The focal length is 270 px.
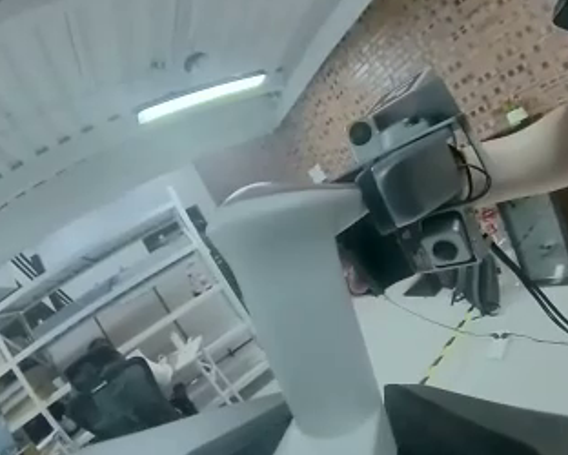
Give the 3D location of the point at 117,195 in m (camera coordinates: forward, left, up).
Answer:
(2.923, 1.831, 0.353)

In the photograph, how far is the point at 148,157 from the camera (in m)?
3.038

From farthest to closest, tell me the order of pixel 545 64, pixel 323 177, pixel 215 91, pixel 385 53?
pixel 323 177
pixel 215 91
pixel 385 53
pixel 545 64

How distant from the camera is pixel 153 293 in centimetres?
367.8

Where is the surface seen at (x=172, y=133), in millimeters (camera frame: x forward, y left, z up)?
(3126, 1311, 1070)

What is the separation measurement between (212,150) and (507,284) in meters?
3.364

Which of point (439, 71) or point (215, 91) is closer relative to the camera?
point (439, 71)

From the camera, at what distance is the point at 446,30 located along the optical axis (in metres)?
1.484

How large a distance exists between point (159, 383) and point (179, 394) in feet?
0.862

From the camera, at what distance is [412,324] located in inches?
76.12

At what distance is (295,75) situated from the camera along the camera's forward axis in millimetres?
3062

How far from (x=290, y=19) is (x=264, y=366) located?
3.364m

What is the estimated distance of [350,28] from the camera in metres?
2.161

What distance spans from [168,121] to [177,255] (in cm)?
155.3

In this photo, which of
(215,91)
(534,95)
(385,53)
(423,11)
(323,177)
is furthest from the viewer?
(323,177)

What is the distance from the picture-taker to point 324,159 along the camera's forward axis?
10.992 feet

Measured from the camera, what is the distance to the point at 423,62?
5.780 ft

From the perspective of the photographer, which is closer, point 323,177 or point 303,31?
point 303,31

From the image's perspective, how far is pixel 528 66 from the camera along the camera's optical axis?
114.3cm

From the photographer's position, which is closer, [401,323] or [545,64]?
[545,64]

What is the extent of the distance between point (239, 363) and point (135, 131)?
2.855 meters

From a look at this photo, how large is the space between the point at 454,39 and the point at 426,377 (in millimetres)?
2273

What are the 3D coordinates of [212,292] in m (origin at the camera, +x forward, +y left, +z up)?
(2.493, 0.662, -0.577)
